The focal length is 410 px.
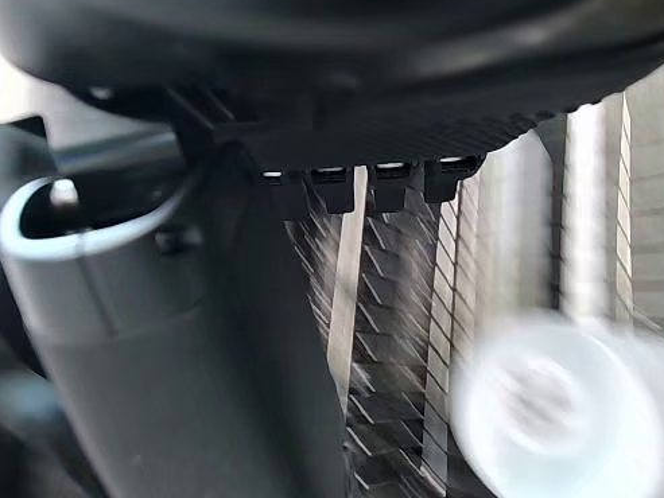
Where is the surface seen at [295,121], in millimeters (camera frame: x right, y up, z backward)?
(-5, 19, -62)

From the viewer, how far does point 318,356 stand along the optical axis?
69mm

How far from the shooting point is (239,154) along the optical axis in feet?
0.198

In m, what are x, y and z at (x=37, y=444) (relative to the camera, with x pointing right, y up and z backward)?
(-0.123, -0.082, -0.176)

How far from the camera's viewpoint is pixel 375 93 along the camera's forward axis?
0.176 feet

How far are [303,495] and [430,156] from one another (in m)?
0.064

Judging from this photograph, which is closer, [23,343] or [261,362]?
[261,362]

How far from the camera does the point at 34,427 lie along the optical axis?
17.4cm

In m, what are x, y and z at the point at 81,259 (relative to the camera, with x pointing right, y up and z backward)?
(-0.025, -0.001, -0.043)

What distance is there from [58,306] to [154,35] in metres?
0.031

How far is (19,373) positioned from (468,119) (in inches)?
7.87

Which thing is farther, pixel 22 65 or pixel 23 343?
pixel 23 343

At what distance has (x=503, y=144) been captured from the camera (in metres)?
0.078

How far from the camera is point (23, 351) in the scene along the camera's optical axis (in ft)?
0.579

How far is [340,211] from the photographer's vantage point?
122 mm

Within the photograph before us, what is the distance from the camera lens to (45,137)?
52mm

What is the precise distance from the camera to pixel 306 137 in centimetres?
6.8

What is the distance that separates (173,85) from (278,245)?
0.081 ft

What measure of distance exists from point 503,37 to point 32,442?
22.0 cm

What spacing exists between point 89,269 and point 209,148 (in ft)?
0.068
